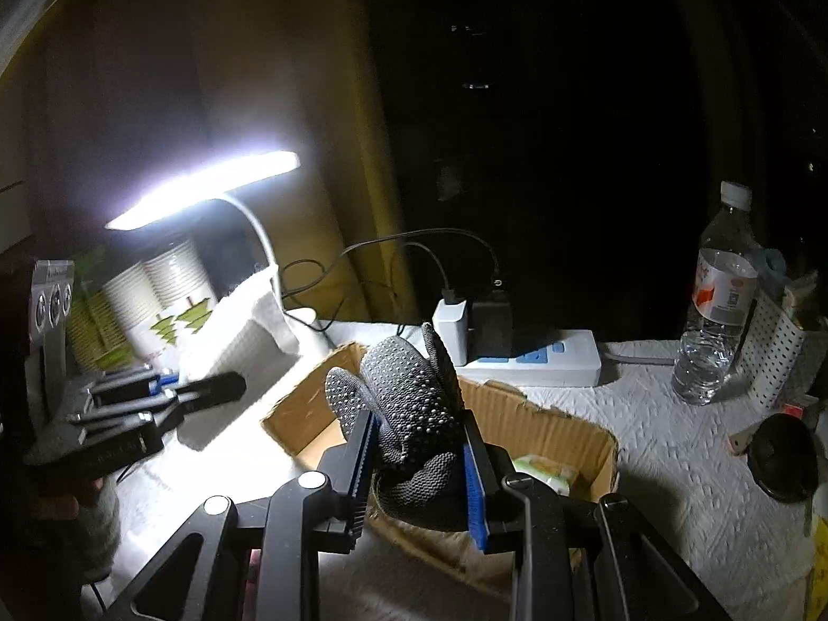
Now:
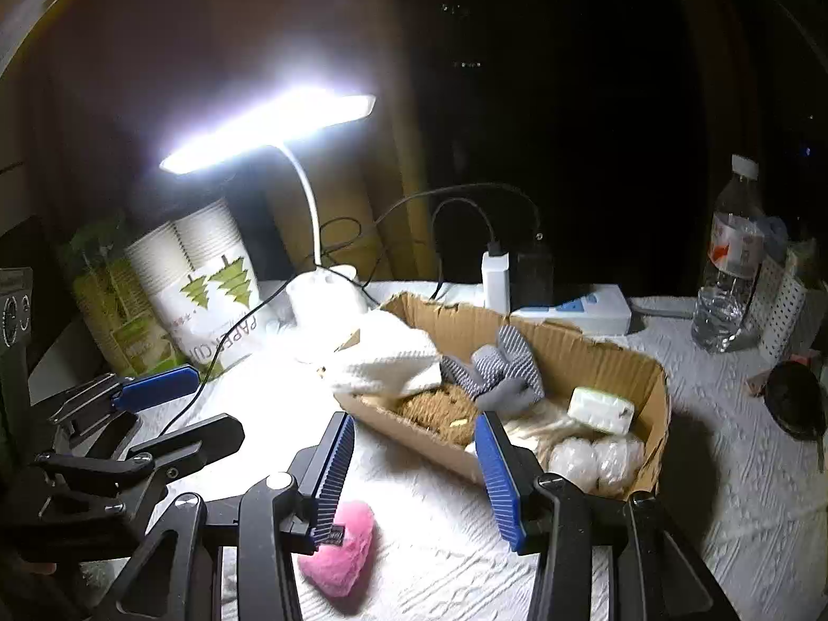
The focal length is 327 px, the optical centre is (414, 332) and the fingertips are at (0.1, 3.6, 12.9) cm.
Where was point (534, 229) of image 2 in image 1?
[493, 275]
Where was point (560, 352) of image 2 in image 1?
[503, 416]
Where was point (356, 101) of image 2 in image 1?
[286, 157]
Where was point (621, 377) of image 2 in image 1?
[569, 446]
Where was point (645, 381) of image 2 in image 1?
[597, 452]
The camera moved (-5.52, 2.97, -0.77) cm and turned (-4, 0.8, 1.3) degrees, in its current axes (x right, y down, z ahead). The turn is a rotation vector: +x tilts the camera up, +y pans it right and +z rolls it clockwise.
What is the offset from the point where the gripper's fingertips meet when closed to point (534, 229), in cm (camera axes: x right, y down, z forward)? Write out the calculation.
Same point in image 1: (493, 275)
Lens distortion: too large to triangulate
Depth by eye: about 31.6 cm
Right of the camera: about 12.7 cm
Down from the camera: about -10.9 cm
Offset = (right, down, depth) - fingertips = (12.7, -10.9, 31.6) - (0.1, 3.6, 12.9) = (12.6, -14.5, 18.7) cm
Between the fingers? no
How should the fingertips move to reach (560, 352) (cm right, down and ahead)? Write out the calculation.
Same point in image 1: (503, 416)
Lens distortion: too large to triangulate
Depth by eye: about 25.4 cm
Right of the camera: about 12.2 cm
Down from the camera: about 1.6 cm
Offset = (right, down, depth) - fingertips = (12.2, 1.6, 25.4) - (0.1, 3.6, 12.9) = (12.1, -2.0, 12.5) cm
Between the fingers? no
